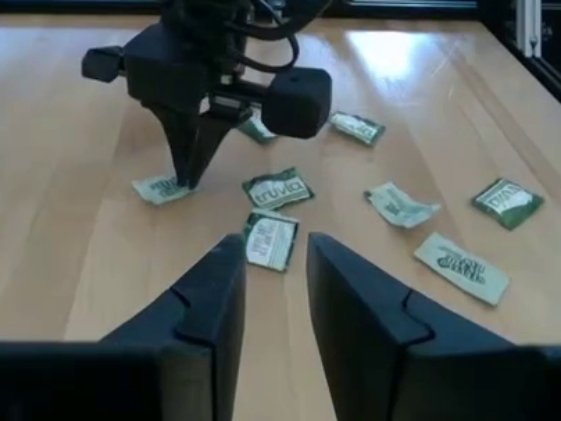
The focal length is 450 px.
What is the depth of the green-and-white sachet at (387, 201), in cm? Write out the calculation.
Physical size ≈ 5.0 cm
Edge pixels: (367, 191), (425, 219)
Apparent size = √((425 - 367)² + (219 - 191)²) = 64 px
Depth = focal length × physical size / apparent size = 450 × 5.0 / 64 = 35.2 cm
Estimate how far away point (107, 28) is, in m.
0.600
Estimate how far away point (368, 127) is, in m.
0.438
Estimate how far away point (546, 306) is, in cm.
30.0
